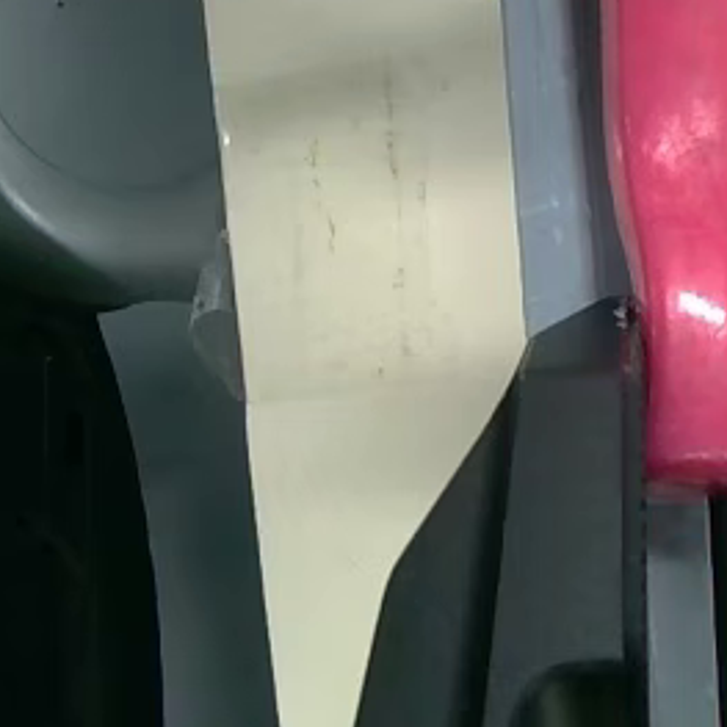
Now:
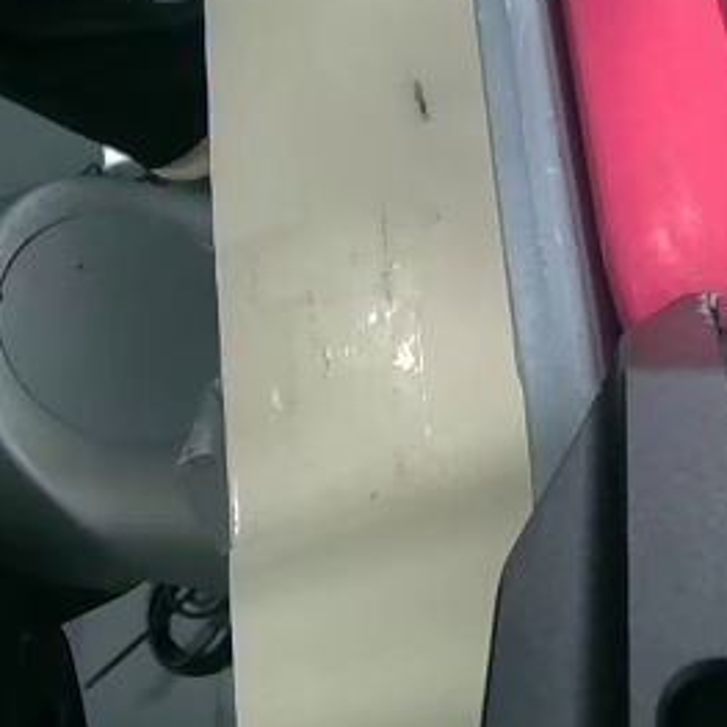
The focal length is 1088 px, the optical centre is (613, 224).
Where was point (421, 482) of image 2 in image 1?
[423, 369]
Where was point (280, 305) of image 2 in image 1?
[282, 165]
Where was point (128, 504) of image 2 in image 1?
[131, 248]
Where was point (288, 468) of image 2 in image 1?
[295, 336]
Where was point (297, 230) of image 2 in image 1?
[297, 83]
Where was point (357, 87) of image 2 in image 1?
out of view
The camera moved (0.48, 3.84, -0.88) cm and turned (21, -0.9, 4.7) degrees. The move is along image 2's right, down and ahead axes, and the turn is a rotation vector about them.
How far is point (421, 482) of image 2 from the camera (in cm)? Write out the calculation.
Match in image 1: (423, 369)
Lens distortion: small
With the camera's turn undone = (423, 369) rotated by (-21, 0.9, -4.7) degrees = (449, 833)
Shift in y = 833 - 482 = 351 px
Pixels from centre = 833 - 224 = 609 px
Depth = (focal length · move down - pixels from centre · move ahead) / shift = (1088 · 3.84 - 609 · (-0.88)) / 351 = (4177.92 - (-535.92)) / 351 = 4713.84 / 351 = 13.4 cm
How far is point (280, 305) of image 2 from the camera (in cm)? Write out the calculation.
Match in image 1: (282, 165)
Lens distortion: small
With the camera's turn undone = (282, 165) rotated by (-21, 0.9, -4.7) degrees = (297, 603)
Shift in y = 603 - 305 = 298 px
Pixels from centre = 603 - 224 = 379 px
Depth = (focal length · move down - pixels from centre · move ahead) / shift = (1088 · 3.84 - 379 · (-0.88)) / 298 = (4177.92 - (-333.52)) / 298 = 4511.44 / 298 = 15.1 cm
